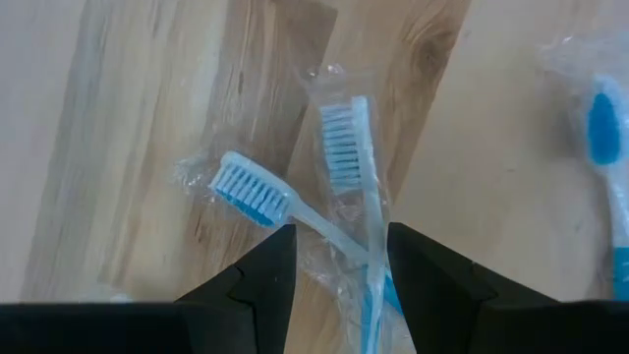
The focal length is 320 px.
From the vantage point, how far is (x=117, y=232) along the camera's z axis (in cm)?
13.0

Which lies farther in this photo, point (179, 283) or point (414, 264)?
point (179, 283)

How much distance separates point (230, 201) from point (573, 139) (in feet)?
0.45

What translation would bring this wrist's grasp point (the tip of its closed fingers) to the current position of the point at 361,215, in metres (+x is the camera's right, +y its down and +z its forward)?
(0.007, -0.005, 0.015)

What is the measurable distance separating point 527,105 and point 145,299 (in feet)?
0.57

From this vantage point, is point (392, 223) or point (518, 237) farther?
point (518, 237)

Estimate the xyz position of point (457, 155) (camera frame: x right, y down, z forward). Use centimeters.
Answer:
(5.6, -1.0, 12.5)

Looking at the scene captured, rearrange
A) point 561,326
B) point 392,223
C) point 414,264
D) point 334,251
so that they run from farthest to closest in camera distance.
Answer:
point 334,251 > point 392,223 > point 414,264 > point 561,326

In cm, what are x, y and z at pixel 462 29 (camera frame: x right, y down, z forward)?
(5.5, -5.7, 11.9)

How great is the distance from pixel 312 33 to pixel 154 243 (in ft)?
0.34

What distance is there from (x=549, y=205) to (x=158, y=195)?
0.520ft

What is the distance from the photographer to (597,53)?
12.0 cm

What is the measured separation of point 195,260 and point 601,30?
0.18 metres

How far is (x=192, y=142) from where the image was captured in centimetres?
12.5

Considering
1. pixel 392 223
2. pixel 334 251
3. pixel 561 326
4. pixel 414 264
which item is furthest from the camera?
pixel 334 251

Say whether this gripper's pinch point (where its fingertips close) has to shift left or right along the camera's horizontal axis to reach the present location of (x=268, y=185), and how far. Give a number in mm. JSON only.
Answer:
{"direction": "left", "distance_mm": 28}

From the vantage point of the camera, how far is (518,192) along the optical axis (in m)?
0.13

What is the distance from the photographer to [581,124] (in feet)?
0.40

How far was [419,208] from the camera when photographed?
0.13m

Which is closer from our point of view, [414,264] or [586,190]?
[414,264]

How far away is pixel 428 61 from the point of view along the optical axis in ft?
0.40

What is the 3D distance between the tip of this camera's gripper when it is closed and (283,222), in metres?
0.03

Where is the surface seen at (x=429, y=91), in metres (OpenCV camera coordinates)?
(0.044, -0.034, 0.122)

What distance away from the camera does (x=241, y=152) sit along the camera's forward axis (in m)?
0.12

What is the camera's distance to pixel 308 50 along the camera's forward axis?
0.12 meters

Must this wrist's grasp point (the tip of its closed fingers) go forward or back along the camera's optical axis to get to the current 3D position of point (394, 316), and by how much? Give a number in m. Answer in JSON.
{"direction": "forward", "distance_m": 0.025}

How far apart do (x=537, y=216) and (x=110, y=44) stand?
0.18 meters
